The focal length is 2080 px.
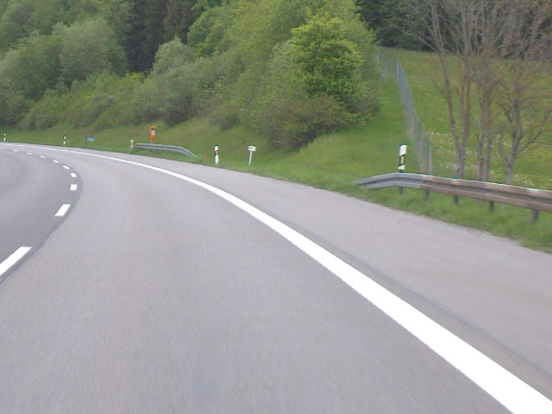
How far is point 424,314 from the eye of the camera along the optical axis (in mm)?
17894

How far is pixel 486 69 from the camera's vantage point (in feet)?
206

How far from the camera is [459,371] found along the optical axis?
13.6m

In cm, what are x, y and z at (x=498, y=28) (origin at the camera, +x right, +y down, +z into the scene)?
(657, -524, 6164)

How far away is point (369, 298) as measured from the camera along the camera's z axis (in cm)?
1959

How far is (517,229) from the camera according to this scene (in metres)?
32.7

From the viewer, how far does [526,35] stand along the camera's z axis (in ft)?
203

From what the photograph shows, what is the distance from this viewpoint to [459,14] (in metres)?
61.8

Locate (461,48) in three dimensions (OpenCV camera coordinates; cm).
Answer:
(558, -476, 6297)

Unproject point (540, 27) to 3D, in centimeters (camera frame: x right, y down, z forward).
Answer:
(747, -504, 5906)

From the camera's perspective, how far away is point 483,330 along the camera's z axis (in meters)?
16.4
